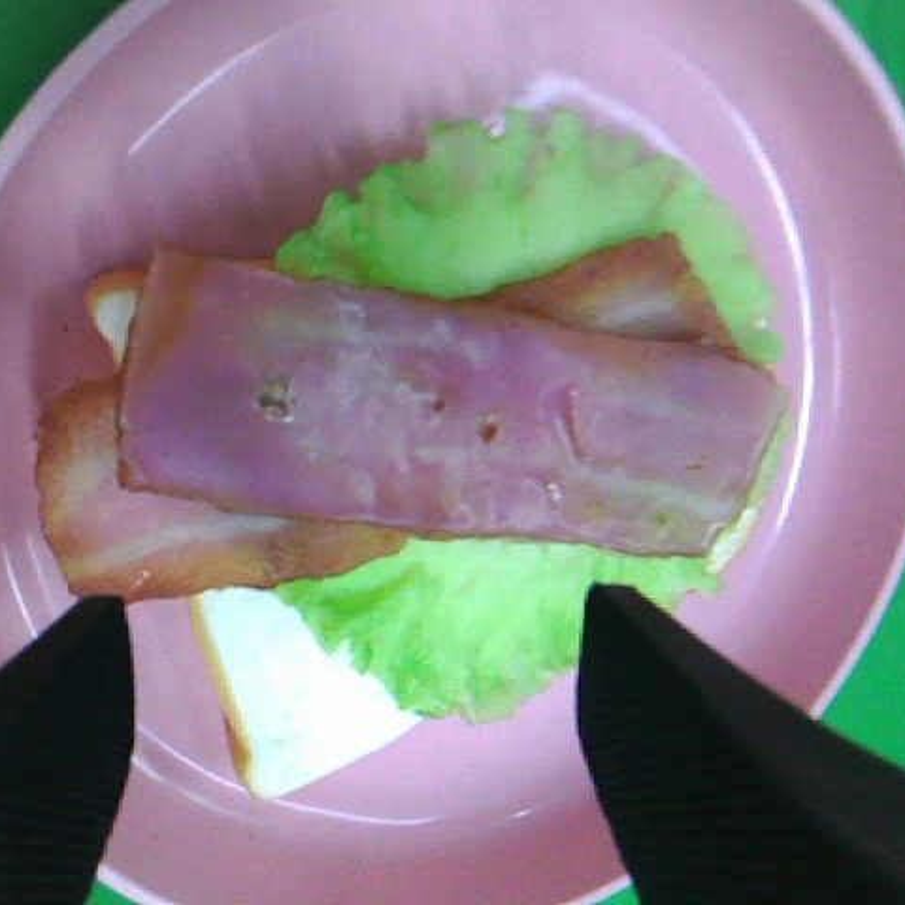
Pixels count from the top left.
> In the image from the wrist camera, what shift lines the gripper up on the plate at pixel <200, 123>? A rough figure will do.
3 centimeters to the left, 6 centimeters up
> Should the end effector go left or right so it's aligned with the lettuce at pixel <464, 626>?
right
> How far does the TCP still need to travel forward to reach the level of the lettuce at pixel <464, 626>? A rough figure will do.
6 centimeters
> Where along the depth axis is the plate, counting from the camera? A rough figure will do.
17 centimeters
